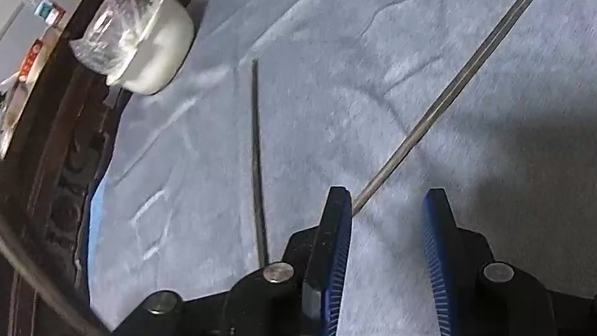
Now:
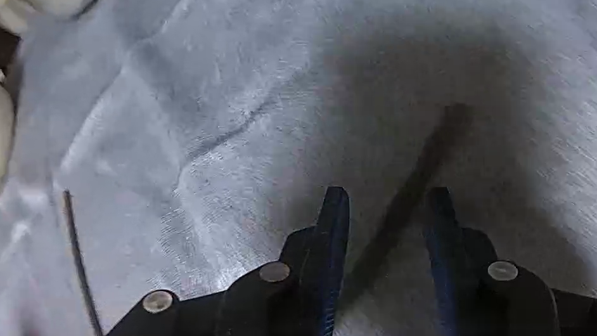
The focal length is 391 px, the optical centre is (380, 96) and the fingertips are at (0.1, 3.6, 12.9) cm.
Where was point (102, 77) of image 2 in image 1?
out of view
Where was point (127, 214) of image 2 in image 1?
[315, 60]
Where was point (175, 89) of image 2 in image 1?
out of view
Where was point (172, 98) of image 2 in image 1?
out of view
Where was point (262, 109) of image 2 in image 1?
out of view
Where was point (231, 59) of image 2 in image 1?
out of view
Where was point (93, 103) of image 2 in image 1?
[295, 1]
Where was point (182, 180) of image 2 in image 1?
[371, 25]
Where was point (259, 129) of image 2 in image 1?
out of view
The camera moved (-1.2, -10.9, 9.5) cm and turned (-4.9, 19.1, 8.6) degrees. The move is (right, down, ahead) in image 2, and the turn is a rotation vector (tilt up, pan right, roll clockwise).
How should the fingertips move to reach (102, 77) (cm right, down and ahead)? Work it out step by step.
Same point in image 1: out of view, so can't triangulate
Depth ~ 23.6 cm
Right of the camera ~ -20.7 cm
Down from the camera ~ -1.5 cm
From the fingertips = (right, down, depth) - fingertips = (-20.7, -1.5, 23.6) - (0.1, 3.6, 12.9) = (-20.8, -5.1, 10.7) cm
Between the fingers? no
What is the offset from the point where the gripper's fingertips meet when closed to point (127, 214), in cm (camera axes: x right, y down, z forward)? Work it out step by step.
Same point in image 1: (315, 60)
Lens distortion: too large to triangulate
Depth ~ 18.1 cm
Right of the camera ~ -14.5 cm
Down from the camera ~ 6.7 cm
From the fingertips = (right, down, depth) - fingertips = (-14.5, 6.7, 18.1) - (0.1, 3.6, 12.9) = (-14.6, 3.1, 5.2) cm
Between the fingers? no
